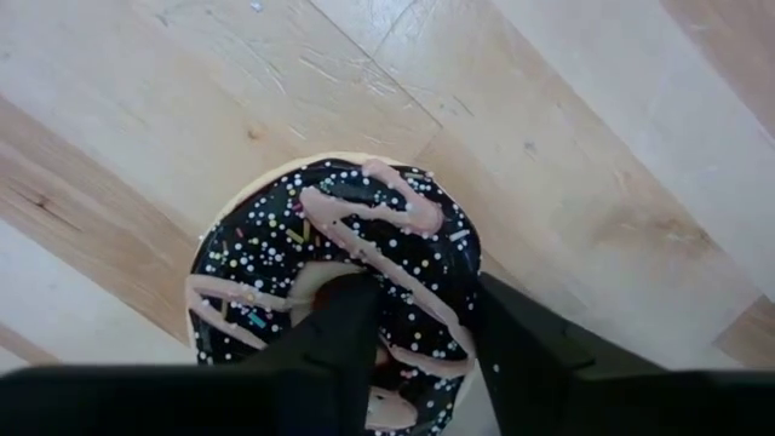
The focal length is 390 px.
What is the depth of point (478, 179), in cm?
15.4
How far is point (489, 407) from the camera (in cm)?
17.6
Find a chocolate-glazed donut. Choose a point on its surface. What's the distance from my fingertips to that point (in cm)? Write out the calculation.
Where the fingertips would meet: at (426, 287), depth ≈ 10.9 cm
Chocolate-glazed donut: at (328, 259), depth ≈ 10.1 cm
Ahead = object depth − fingertip depth = 10.1 − 10.9 = -0.8 cm
Right of the fingertips ≈ -2.6 cm
Down from the fingertips ≈ -0.9 cm
Straight-line distance = √(ahead² + right² + down²) = √((-0.8)² + (-2.6)² + (-0.9)²) = 2.9 cm
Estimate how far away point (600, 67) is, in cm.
14.8
